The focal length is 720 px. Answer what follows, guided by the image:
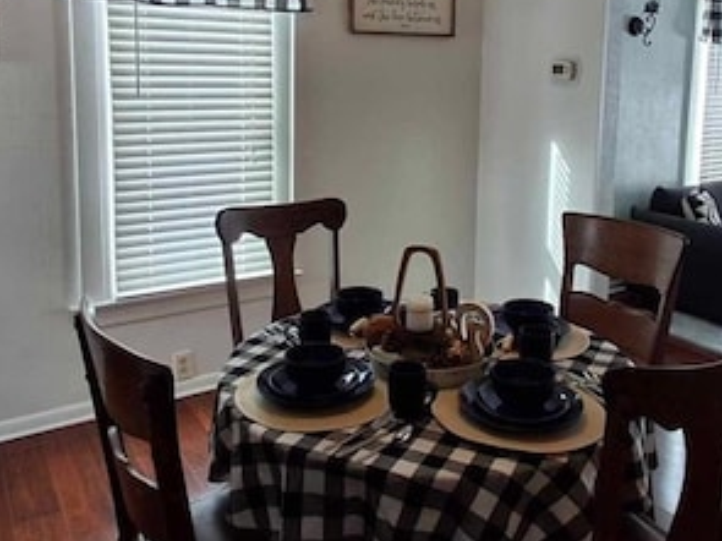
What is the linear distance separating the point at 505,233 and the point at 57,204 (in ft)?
7.02

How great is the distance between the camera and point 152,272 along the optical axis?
3.11 metres

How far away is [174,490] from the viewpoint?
130cm

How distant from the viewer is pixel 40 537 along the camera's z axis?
2434 millimetres

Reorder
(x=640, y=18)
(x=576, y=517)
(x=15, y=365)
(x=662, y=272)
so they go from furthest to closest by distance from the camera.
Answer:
(x=640, y=18) > (x=15, y=365) > (x=662, y=272) > (x=576, y=517)

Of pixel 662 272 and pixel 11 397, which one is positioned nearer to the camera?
pixel 662 272

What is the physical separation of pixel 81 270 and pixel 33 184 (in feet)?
1.25

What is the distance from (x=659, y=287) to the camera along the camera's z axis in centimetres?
200

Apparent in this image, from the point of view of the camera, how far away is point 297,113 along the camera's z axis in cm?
321

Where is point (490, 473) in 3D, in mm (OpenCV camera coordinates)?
(231, 342, 1305)

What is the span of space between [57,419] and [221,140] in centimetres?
127

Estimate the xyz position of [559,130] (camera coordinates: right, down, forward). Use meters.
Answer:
(0.97, -0.68, 3.37)

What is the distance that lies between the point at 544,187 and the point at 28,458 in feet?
8.04

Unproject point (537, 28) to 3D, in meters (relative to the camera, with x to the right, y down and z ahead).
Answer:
(0.88, -1.20, 3.37)

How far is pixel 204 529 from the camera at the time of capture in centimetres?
165

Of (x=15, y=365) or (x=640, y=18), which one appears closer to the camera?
(x=15, y=365)

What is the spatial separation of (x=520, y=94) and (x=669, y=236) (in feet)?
5.84

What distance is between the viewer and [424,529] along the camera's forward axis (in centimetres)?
132

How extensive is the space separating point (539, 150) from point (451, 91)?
22.0 inches

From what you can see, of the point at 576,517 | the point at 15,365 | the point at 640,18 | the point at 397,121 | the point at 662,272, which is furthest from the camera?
the point at 640,18

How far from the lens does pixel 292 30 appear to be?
10.2 feet

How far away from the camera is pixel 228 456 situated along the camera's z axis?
1530 millimetres

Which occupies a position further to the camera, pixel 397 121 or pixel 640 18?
pixel 640 18
